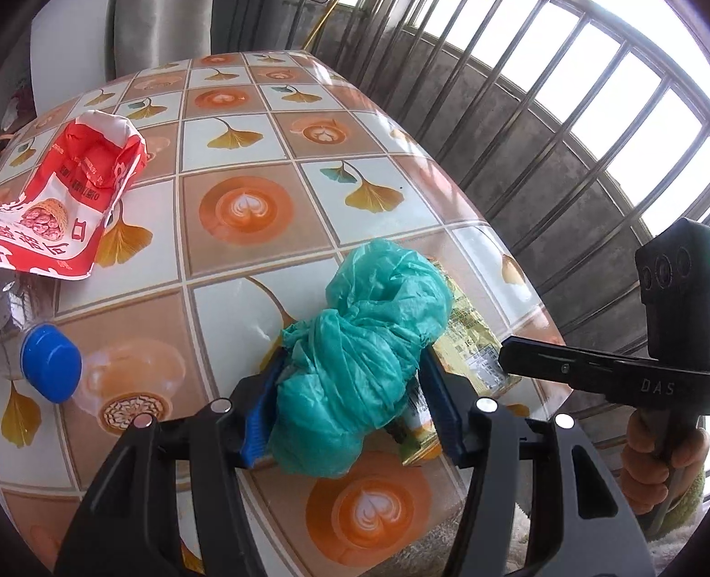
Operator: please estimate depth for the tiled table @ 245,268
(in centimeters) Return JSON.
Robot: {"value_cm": 15.2}
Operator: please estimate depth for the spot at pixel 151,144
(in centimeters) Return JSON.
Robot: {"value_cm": 17.6}
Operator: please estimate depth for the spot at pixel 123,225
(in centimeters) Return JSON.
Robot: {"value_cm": 13.5}
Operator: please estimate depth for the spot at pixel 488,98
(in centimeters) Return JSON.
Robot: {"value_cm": 75.5}
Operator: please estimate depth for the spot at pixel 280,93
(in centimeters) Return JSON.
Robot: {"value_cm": 28.3}
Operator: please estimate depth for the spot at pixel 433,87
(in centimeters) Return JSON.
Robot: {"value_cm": 87.3}
